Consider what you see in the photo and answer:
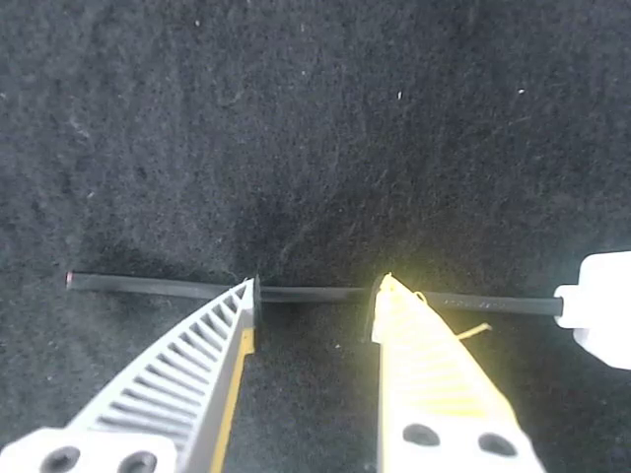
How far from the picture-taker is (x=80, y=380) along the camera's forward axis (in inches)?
4.86

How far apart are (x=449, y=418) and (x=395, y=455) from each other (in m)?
0.01

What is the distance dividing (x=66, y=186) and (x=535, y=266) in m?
0.13

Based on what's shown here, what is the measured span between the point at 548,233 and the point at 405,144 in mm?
47

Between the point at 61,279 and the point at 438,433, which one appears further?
the point at 61,279

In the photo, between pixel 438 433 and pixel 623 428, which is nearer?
pixel 438 433

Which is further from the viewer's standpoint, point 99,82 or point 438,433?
point 99,82

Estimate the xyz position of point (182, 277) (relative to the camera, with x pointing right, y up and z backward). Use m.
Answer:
(-0.033, -0.013, -0.121)

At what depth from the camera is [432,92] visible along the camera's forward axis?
4.63 inches

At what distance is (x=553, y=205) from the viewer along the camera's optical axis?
0.12 meters

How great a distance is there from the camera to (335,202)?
0.12 meters

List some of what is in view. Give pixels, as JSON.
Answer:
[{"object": "black cord", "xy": [159, 286]}]

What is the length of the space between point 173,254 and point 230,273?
1.6 centimetres

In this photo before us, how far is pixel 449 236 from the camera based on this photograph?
122 millimetres

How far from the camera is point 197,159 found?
117 millimetres

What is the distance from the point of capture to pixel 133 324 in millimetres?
122

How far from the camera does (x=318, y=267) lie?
4.80 inches

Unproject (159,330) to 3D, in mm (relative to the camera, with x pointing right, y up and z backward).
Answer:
(-39, -27, -123)
